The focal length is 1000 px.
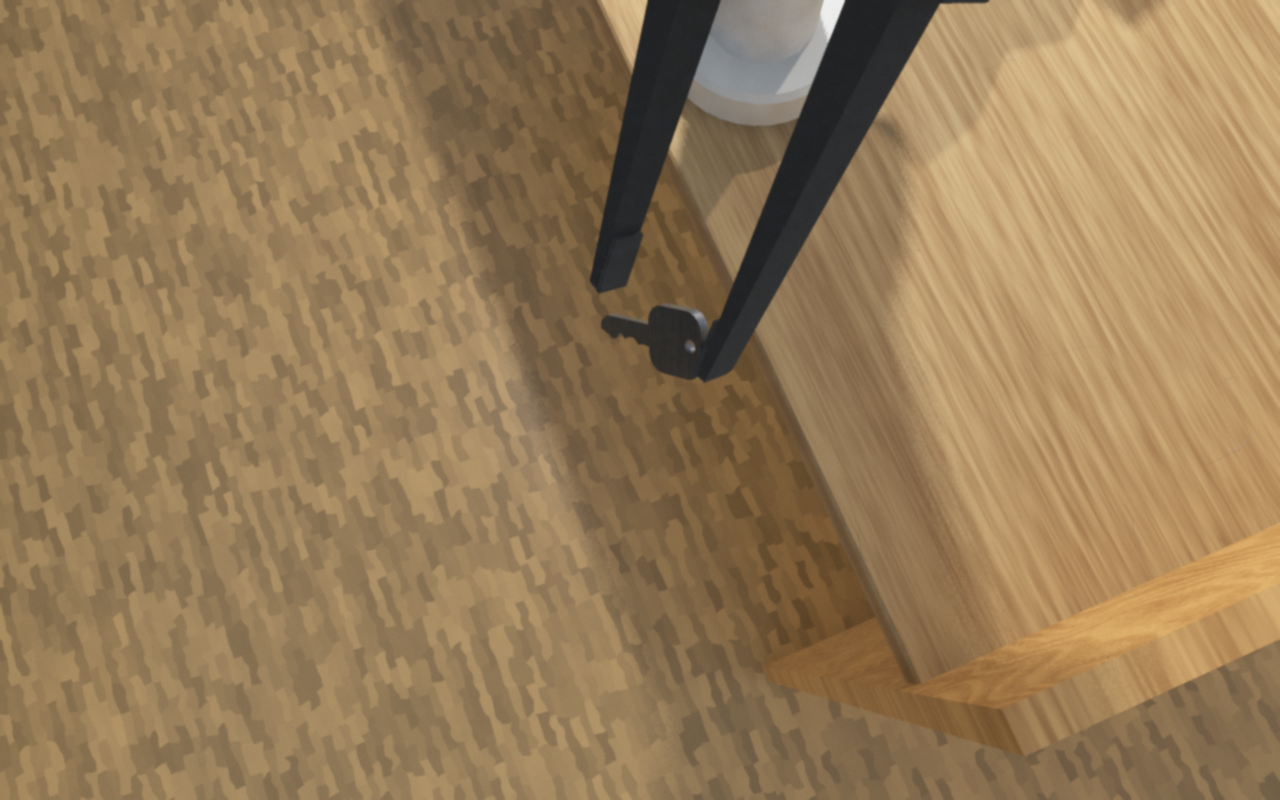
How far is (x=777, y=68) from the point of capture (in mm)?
629

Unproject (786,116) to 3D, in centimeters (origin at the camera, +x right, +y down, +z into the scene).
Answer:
(9.5, -18.4, 64.7)

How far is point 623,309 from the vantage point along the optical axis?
1368 mm

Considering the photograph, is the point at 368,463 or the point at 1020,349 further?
the point at 368,463

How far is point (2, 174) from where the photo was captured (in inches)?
55.97

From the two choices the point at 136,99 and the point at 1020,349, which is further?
the point at 136,99

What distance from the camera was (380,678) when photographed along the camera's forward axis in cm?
125.4

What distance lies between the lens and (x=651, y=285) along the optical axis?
1377 millimetres

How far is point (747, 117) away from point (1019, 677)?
1.231 feet

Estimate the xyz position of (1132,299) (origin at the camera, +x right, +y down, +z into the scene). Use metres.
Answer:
(0.310, -0.063, 0.628)

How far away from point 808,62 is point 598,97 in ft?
2.828

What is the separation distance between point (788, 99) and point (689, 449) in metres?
0.739

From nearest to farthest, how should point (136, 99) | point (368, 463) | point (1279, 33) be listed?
1. point (1279, 33)
2. point (368, 463)
3. point (136, 99)

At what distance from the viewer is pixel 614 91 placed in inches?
57.00

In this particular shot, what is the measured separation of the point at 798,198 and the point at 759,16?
380mm

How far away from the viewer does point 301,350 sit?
1357 mm

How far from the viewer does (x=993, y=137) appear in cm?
65.6
